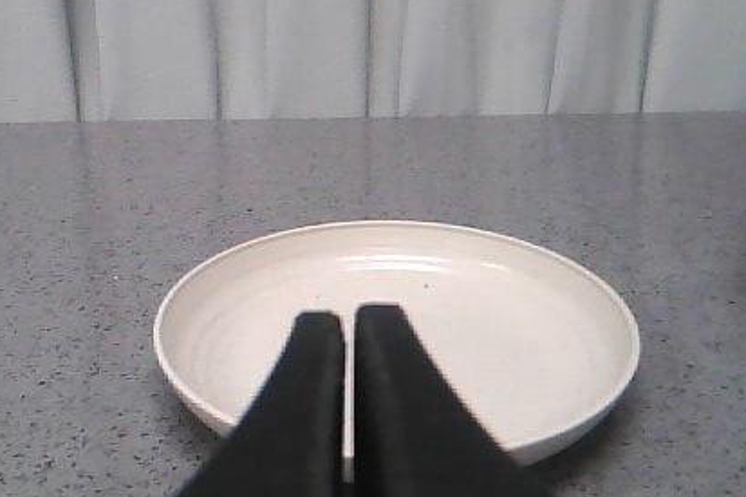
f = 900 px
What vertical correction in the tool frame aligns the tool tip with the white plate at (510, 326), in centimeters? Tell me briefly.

Shift 15.0 cm down.

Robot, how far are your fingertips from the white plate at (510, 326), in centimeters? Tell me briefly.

The fingertips are 29.3 cm from the white plate at (510, 326).

